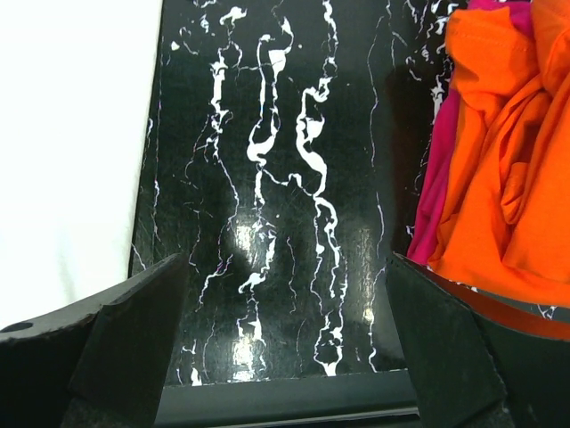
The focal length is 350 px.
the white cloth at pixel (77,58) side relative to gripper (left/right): Left
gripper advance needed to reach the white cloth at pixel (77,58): 15.9 centimeters
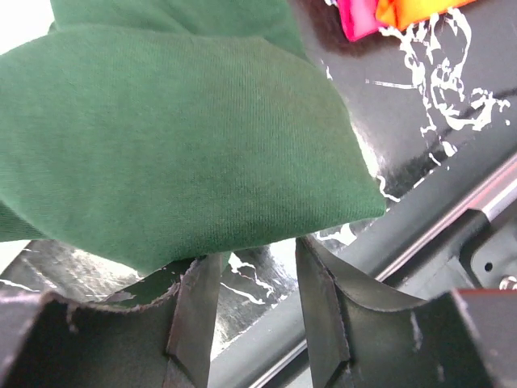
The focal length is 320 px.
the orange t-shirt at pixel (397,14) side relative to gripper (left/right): Right
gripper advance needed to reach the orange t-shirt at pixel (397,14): 8.2 centimeters
